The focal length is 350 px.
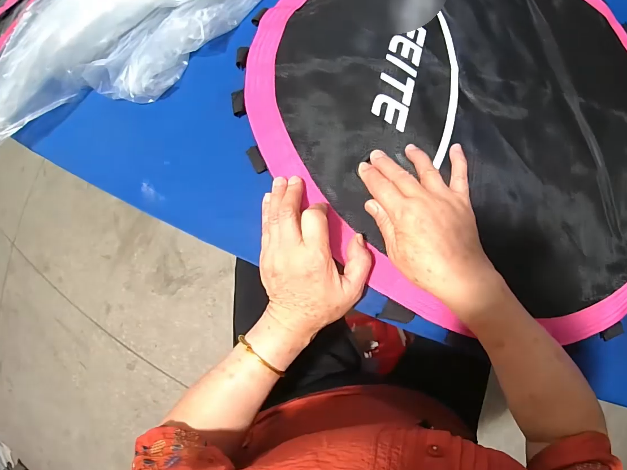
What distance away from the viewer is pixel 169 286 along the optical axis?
1.14 metres

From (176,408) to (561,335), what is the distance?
45.7cm

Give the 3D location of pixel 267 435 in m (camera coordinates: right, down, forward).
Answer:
(-0.067, 0.247, 0.382)

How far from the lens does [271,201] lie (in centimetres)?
37.7

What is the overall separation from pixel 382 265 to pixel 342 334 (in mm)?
238

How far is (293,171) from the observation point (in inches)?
15.30

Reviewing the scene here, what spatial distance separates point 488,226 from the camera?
1.194 feet

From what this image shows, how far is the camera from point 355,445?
0.22m

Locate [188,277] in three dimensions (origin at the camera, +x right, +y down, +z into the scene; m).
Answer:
(-0.436, 0.137, 1.143)

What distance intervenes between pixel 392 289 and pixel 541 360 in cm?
17.5

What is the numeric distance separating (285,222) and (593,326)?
0.39 m

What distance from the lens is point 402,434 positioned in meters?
0.24

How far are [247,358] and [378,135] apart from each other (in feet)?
0.95

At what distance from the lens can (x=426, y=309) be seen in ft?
1.17

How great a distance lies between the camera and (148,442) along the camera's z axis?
28.6 centimetres

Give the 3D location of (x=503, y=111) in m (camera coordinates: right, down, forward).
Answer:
(0.238, -0.166, 0.383)

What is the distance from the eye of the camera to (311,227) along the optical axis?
1.095 ft

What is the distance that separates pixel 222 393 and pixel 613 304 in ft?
1.60
